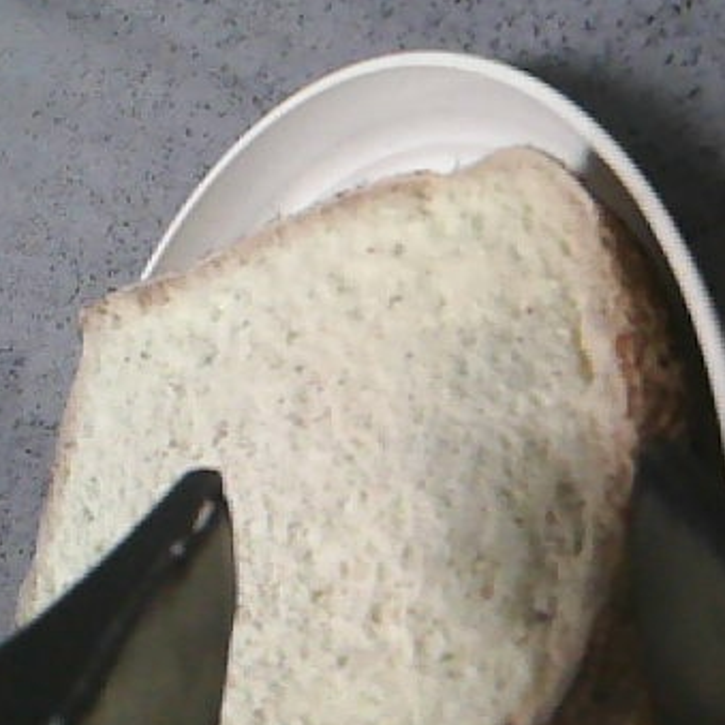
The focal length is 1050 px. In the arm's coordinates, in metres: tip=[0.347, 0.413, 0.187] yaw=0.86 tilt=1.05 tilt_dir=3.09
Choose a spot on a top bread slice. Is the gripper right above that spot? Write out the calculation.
Top bread slice: pixel (422, 373)
Where the gripper would land: (596, 553)
Gap right in the image ~ -0.031 m
Gap up in the image ~ 0.030 m
Image right, in the arm's axes = (cos(yaw), sin(yaw)) = (cos(0.86), sin(0.86)) = (0.652, 0.758)
Image up, in the arm's axes = (-sin(yaw), cos(yaw)) = (-0.758, 0.652)
Move = gap right * image right + gap up * image up = -0.031 * (0.652, 0.758) + 0.030 * (-0.758, 0.652) = (-0.043, -0.004) m
Goal = tip + move = (0.347, 0.413) + (-0.043, -0.004) = (0.304, 0.409) m
Length of the move = sqrt((-0.043)**2 + (-0.004)**2) = 0.043 m
Lined up (within 0.02 m)? 0.043 >= 0.02, so no
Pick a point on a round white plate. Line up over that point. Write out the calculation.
Round white plate: pixel (428, 110)
Where the gripper would land: (596, 553)
Gap right in the image ~ -0.052 m
Gap up in the image ~ 0.095 m
Image right, in the arm's axes = (cos(yaw), sin(yaw)) = (cos(0.86), sin(0.86)) = (0.652, 0.758)
Image up, in the arm's axes = (-sin(yaw), cos(yaw)) = (-0.758, 0.652)
Move = gap right * image right + gap up * image up = -0.052 * (0.652, 0.758) + 0.095 * (-0.758, 0.652) = (-0.106, 0.023) m
Goal = tip + move = (0.347, 0.413) + (-0.106, 0.023) = (0.241, 0.436) m
Length of the move = sqrt((-0.106)**2 + 0.023**2) = 0.108 m
Lined up before moving (within 0.02 m)? 0.108 >= 0.02, so no
